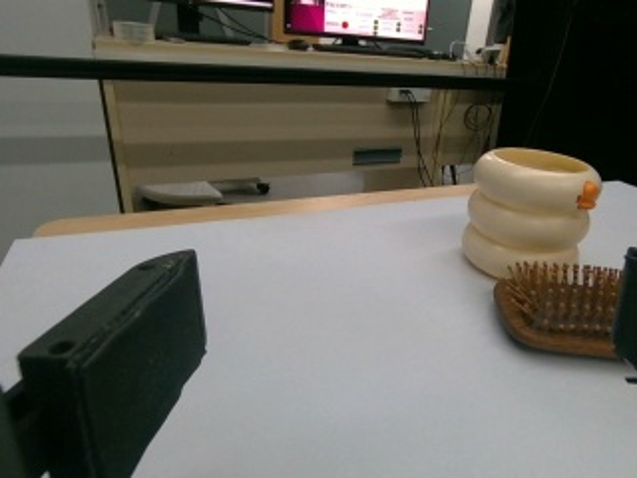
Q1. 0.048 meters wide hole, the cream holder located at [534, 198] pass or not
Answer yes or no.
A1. No

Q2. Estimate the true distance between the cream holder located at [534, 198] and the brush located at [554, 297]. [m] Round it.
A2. 0.08

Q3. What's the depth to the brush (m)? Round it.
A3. 0.30

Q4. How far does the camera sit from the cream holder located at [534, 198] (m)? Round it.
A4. 0.33

